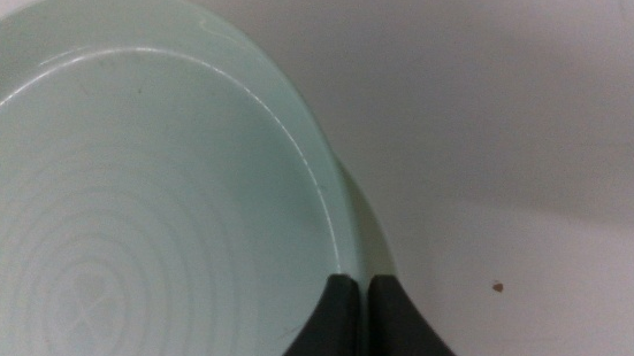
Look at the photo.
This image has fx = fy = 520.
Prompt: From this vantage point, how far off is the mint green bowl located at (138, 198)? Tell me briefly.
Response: Approximately 18.8 cm.

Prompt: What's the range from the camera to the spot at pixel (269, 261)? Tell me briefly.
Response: 16.6 cm from the camera.

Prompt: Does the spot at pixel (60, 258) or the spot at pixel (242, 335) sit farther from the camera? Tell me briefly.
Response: The spot at pixel (60, 258), it's more distant.

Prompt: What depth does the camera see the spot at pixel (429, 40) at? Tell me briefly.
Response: Its depth is about 17.7 cm.

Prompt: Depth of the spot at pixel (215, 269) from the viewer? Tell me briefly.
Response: The camera is 17.2 cm from the spot at pixel (215, 269).

